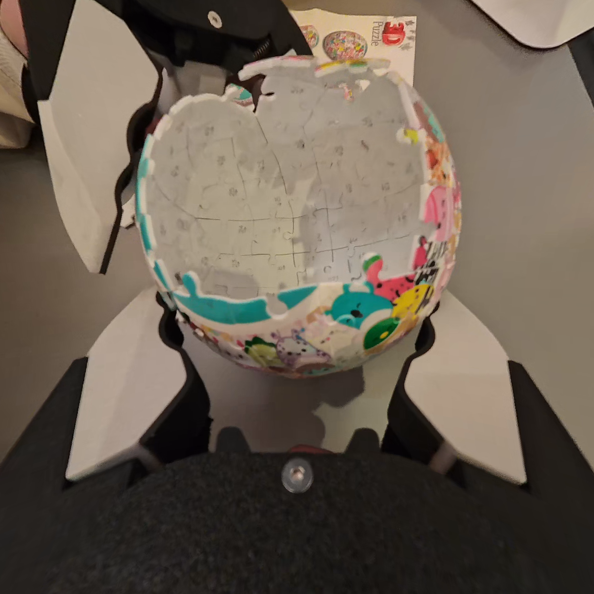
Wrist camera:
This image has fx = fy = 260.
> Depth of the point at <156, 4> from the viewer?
9.7 centimetres
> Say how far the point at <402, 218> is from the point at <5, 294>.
32.0 centimetres
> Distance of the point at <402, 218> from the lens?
7.2 centimetres
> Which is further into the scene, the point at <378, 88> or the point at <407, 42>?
the point at <407, 42>
